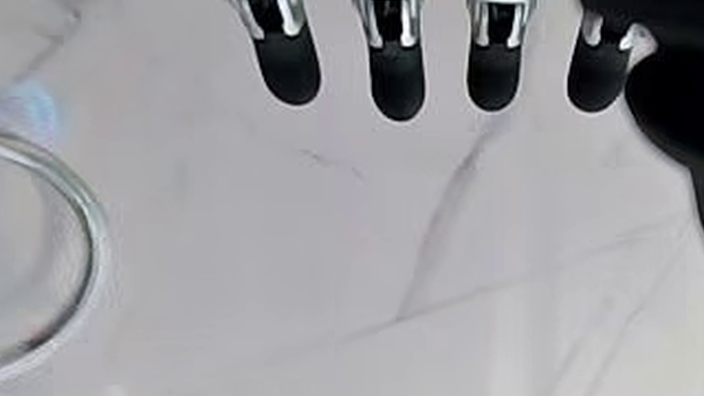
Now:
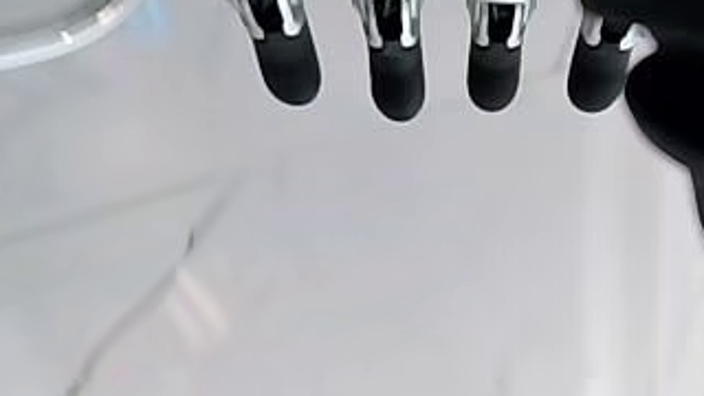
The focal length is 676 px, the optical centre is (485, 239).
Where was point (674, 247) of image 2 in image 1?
out of view
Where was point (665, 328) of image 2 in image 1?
out of view
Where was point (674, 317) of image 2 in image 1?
out of view
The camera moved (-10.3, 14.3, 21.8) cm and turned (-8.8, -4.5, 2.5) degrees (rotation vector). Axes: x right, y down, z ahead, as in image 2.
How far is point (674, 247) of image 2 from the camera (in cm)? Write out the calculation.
Same point in image 1: out of view, so can't triangulate
Depth by eye ≈ 99.7 cm
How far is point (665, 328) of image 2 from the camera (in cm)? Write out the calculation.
Same point in image 1: out of view, so can't triangulate
Depth by eye ≈ 105.4 cm
